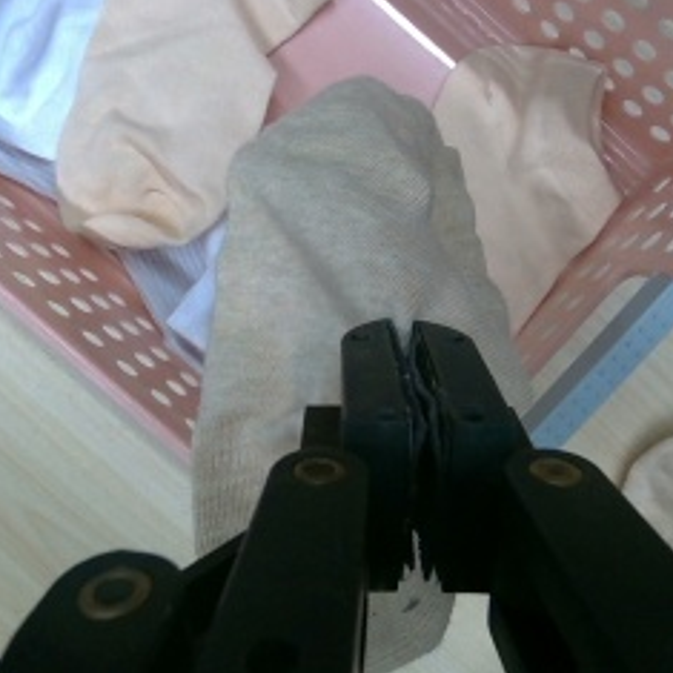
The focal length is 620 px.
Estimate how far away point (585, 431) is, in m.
0.280
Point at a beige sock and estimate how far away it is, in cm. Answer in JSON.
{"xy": [519, 98], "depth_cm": 25.7}
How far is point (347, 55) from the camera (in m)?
0.265
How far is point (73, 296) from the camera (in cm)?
22.5
